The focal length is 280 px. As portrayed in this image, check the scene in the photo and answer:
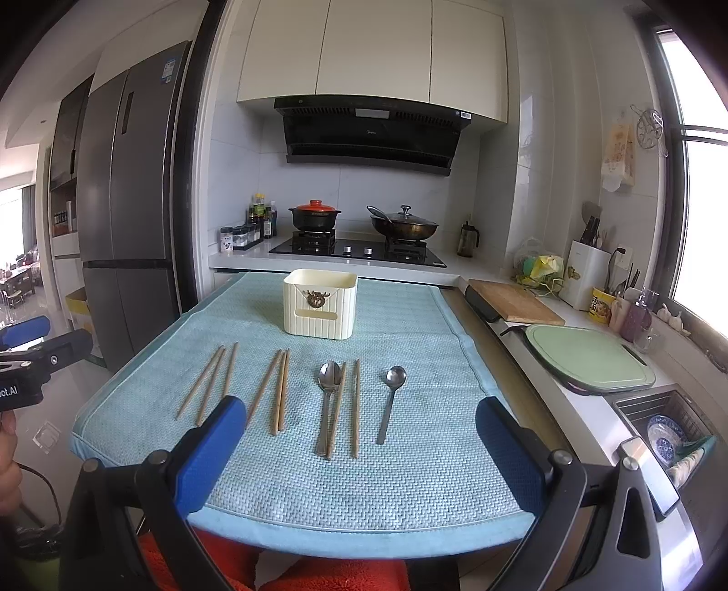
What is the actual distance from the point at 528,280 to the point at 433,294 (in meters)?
0.417

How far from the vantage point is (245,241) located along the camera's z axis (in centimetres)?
116.4

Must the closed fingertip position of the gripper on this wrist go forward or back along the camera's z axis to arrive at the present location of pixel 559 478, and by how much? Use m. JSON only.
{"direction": "back", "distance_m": 0.076}

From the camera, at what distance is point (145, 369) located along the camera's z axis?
44.2 cm

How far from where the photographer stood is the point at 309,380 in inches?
19.49

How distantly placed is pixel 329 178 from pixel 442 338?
1.180 meters

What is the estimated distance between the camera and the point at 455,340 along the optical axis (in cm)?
67.0

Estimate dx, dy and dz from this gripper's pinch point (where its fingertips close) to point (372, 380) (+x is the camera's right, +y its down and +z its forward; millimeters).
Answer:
(22, 87, 383)

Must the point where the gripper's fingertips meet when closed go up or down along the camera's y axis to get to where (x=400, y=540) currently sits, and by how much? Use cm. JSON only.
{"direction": "down", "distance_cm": 21.8}

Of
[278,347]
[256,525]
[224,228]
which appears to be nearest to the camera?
[256,525]

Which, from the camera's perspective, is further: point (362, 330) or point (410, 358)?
point (362, 330)

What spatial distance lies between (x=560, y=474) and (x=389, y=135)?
1465 mm

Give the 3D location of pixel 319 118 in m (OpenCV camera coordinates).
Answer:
(-0.196, -0.956, 1.113)

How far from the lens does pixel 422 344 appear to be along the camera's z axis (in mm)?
647

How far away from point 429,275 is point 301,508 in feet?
3.030

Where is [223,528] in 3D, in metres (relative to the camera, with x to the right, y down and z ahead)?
(-0.156, 0.245, 0.221)

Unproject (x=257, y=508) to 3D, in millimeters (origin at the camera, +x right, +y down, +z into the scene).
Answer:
(-119, 227, 253)

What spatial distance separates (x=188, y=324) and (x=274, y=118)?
134.4 cm

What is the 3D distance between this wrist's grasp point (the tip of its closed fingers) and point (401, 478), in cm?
26.2

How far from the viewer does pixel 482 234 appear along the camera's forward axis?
131.2 cm

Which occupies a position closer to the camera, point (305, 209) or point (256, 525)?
point (256, 525)

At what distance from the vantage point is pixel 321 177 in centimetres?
142.9

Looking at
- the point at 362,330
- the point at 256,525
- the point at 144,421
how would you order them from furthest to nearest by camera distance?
the point at 362,330, the point at 144,421, the point at 256,525

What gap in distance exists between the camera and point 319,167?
1.408 meters

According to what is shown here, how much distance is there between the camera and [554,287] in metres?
0.904

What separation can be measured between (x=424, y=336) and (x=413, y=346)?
54mm
